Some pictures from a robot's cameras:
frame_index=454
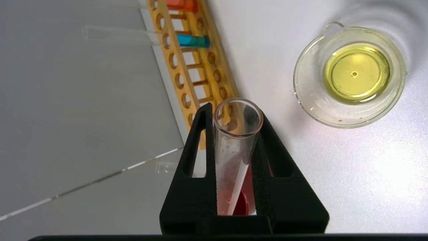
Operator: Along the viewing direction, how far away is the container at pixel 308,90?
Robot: 25.0cm
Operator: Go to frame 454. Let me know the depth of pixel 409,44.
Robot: 17.7cm
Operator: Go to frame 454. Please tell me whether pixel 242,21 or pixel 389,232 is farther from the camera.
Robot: pixel 242,21
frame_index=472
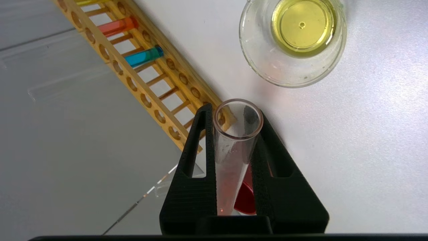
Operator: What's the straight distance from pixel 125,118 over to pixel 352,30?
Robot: 42.4cm
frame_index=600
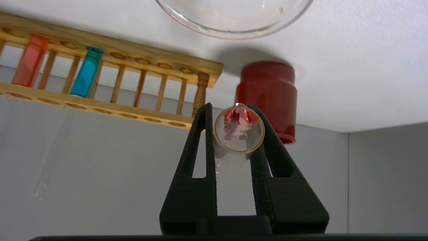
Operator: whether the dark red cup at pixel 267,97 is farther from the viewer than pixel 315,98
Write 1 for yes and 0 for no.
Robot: 0
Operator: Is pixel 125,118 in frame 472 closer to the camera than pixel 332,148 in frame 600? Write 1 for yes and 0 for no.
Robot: 1
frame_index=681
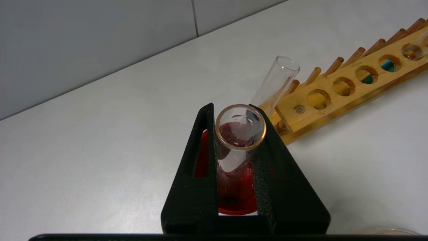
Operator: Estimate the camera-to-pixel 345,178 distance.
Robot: 26.0cm
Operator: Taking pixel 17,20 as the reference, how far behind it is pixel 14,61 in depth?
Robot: 3.3cm
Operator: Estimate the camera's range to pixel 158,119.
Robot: 30.1cm
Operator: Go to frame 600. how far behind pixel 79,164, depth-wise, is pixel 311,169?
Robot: 11.9cm
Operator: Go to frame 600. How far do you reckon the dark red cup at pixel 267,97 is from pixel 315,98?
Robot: 15.3cm
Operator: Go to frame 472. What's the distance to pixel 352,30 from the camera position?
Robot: 17.5cm
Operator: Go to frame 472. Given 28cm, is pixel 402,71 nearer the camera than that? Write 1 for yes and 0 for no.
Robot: 1
